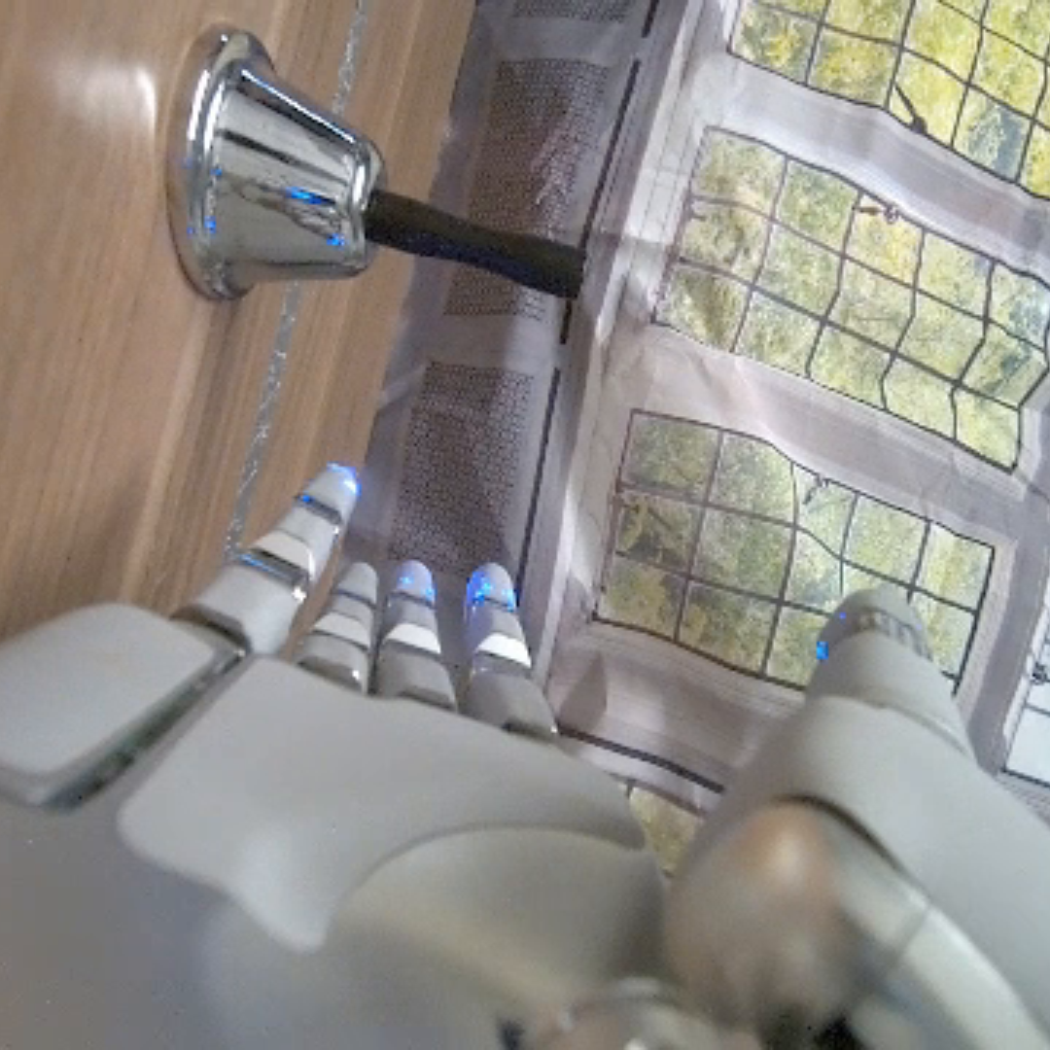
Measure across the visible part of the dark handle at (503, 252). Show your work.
Real size ≈ 7.3 cm
Edge pixels: (365, 212), (581, 276)
Size in pixels = √((581 − 365)² + (276 − 212)²) = 225 px
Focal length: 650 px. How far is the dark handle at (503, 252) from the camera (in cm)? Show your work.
Depth = focal length × real size ÷ size in pixels = 650 × 7.3 ÷ 225 = 21.1 cm
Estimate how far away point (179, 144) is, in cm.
18.5
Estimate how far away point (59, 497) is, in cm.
17.4
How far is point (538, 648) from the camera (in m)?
0.549
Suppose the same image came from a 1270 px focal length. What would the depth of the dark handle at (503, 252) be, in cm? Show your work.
Depth = focal length × real size ÷ size in pixels = 1270 × 7.3 ÷ 225 = 41.2 cm
